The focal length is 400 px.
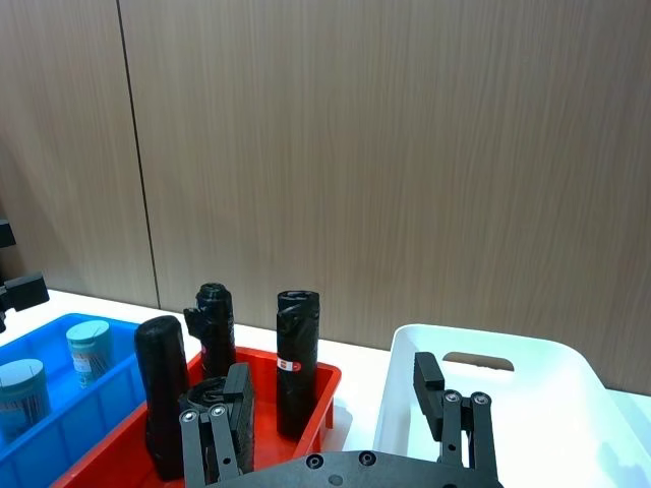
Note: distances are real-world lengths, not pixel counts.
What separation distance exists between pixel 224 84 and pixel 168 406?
0.436m

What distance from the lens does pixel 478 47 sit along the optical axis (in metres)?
0.464

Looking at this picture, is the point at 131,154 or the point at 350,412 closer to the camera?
the point at 350,412

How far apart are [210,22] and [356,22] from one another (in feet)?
0.697

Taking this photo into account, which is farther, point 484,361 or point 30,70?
point 30,70

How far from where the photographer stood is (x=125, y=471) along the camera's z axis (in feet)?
1.221

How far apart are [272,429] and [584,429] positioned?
32.3 centimetres

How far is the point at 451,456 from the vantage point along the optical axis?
11.7 cm

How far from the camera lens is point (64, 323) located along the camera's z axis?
56.0 centimetres

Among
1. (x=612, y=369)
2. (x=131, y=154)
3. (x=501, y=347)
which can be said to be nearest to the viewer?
(x=501, y=347)

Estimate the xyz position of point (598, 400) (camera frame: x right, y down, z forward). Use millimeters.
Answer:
(256, 145, 370)

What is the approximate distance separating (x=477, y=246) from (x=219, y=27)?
0.468 metres

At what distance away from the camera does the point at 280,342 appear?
425mm

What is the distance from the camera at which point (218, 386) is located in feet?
0.950

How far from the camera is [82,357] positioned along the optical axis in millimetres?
495

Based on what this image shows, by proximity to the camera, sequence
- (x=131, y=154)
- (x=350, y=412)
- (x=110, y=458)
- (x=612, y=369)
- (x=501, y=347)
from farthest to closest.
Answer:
(x=131, y=154) → (x=612, y=369) → (x=350, y=412) → (x=501, y=347) → (x=110, y=458)

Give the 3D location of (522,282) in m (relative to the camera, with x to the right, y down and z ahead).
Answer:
(0.266, 0.050, 0.534)

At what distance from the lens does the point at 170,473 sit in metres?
0.387

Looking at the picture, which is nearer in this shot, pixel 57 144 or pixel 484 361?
pixel 484 361

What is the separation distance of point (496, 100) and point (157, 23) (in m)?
0.487

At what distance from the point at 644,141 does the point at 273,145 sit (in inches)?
17.90

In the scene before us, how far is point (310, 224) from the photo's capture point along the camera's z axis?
604 millimetres

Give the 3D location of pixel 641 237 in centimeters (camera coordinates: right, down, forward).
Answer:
(37.8, -0.9, 47.2)
